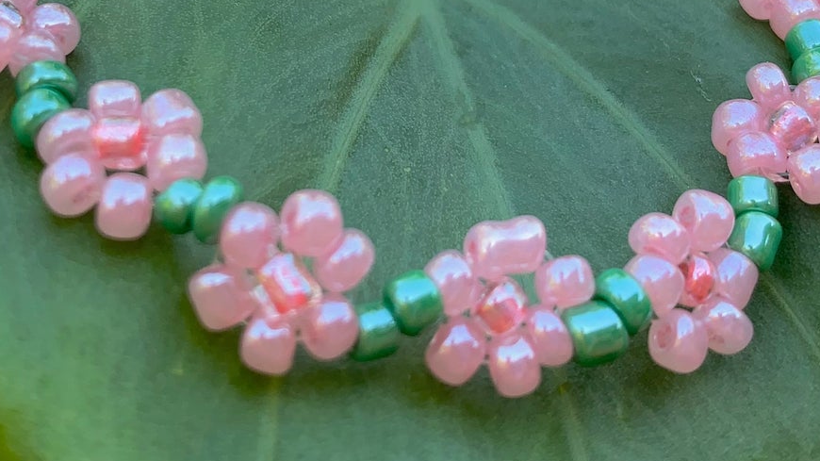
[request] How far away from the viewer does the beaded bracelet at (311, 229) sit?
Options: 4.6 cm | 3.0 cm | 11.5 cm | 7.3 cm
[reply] 11.5 cm
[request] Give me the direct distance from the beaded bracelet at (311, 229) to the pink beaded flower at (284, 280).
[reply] 0.6 cm
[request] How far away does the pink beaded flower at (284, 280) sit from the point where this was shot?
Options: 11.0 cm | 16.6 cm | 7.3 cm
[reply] 11.0 cm
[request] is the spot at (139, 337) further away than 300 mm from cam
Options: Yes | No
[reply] No
